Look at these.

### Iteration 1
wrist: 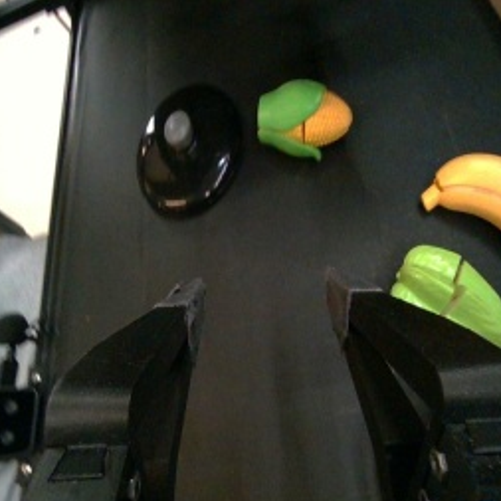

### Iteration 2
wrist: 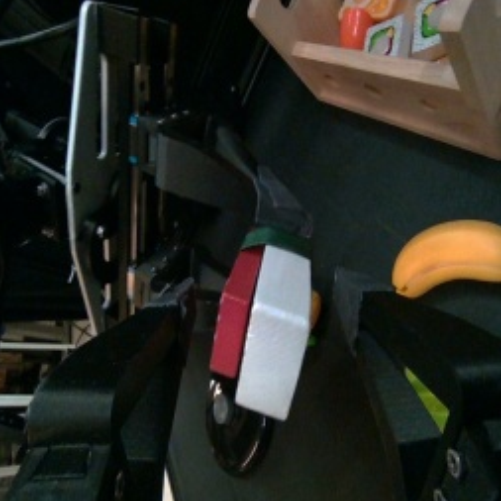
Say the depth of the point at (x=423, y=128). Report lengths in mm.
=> The distance between the lens and the point at (x=423, y=128) is 273mm.
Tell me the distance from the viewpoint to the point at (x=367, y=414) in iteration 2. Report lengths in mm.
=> The estimated depth of the point at (x=367, y=414) in iteration 2 from the camera is 273mm.
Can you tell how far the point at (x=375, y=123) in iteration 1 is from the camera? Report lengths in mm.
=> The estimated depth of the point at (x=375, y=123) in iteration 1 from the camera is 287mm.
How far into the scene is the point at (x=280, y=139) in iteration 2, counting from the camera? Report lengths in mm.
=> In camera coordinates, the point at (x=280, y=139) in iteration 2 has a depth of 441mm.
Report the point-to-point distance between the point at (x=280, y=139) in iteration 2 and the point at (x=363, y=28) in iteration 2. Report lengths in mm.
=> The direct distance between the point at (x=280, y=139) in iteration 2 and the point at (x=363, y=28) in iteration 2 works out to 158mm.
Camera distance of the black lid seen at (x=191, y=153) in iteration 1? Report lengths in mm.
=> The black lid seen at (x=191, y=153) in iteration 1 appears at a camera distance of 293mm.
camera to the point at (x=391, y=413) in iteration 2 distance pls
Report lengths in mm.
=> The point at (x=391, y=413) in iteration 2 has a depth from the camera of 105mm.
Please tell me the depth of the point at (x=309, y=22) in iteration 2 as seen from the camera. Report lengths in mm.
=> The point at (x=309, y=22) in iteration 2 appears at a camera distance of 316mm.
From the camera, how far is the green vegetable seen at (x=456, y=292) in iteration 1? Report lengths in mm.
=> The green vegetable seen at (x=456, y=292) in iteration 1 has a depth from the camera of 204mm.
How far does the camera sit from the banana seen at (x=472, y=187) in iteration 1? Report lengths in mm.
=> From the lens, the banana seen at (x=472, y=187) in iteration 1 is about 228mm away.
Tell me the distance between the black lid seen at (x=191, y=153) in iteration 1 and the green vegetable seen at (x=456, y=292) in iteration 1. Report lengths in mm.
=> The real-world distance between the black lid seen at (x=191, y=153) in iteration 1 and the green vegetable seen at (x=456, y=292) in iteration 1 is approximately 229mm.
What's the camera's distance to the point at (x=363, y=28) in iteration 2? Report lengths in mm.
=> From the look of it, the point at (x=363, y=28) in iteration 2 is 306mm from the camera.
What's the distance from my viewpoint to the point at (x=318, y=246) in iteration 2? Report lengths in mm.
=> The point at (x=318, y=246) in iteration 2 lies at roughly 354mm from the camera.
